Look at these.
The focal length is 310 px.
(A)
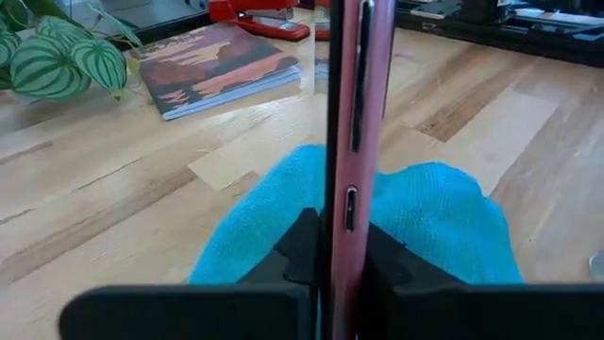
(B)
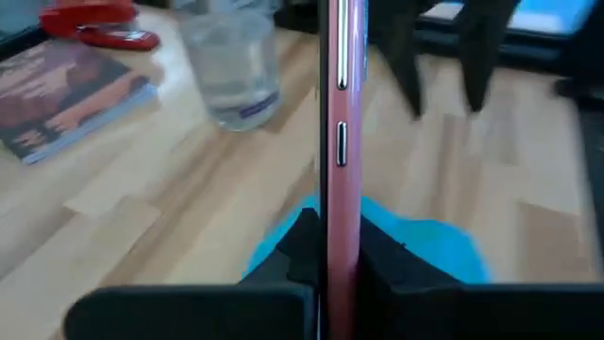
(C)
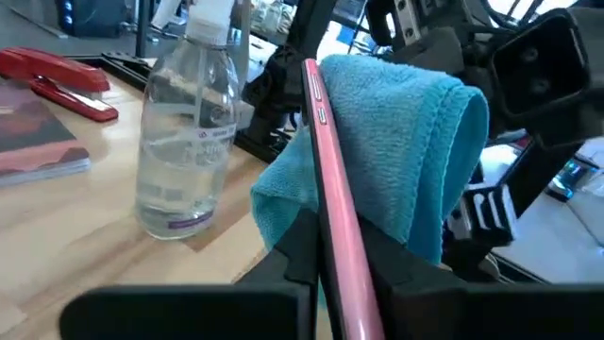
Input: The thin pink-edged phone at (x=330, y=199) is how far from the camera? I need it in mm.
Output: The depth is 83 millimetres.
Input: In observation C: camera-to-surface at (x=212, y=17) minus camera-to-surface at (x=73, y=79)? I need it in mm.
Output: Roughly -206 millimetres.
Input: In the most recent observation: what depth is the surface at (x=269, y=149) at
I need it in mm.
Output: It's about 510 millimetres away.
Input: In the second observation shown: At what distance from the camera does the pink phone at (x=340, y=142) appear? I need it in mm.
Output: 64 millimetres from the camera.
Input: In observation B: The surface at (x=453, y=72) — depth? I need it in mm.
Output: Maybe 375 millimetres.
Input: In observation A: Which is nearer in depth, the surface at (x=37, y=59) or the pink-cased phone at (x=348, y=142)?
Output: The pink-cased phone at (x=348, y=142).
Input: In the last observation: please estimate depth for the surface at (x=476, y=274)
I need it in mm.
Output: Roughly 410 millimetres from the viewpoint.
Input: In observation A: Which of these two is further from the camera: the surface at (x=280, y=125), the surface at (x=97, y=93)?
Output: The more distant is the surface at (x=97, y=93).
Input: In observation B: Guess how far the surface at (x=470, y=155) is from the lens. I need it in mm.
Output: 286 millimetres, roughly.
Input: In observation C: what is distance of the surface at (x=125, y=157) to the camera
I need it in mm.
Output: Maybe 397 millimetres.
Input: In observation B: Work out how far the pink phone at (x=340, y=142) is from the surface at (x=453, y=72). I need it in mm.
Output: I get 376 millimetres.
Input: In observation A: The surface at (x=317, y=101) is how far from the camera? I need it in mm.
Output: 297 millimetres or so.
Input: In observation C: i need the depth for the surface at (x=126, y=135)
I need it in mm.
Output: Its depth is about 438 millimetres.
